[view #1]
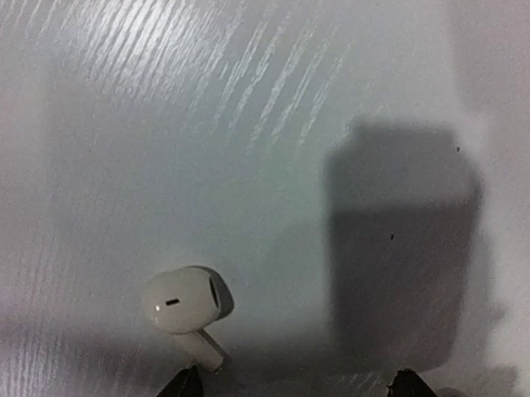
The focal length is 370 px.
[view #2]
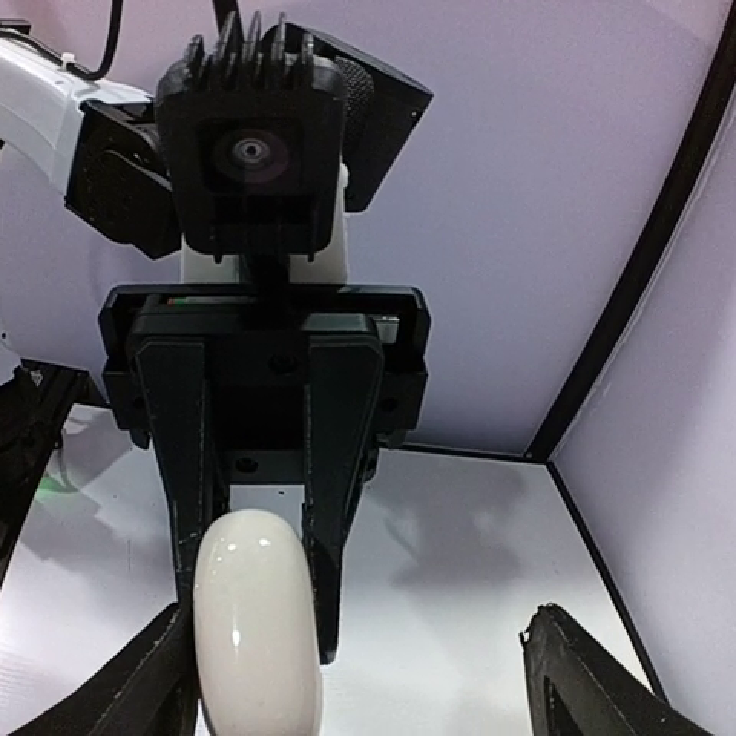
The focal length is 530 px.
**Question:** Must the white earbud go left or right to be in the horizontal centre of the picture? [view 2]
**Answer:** right

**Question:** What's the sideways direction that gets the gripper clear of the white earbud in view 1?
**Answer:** right

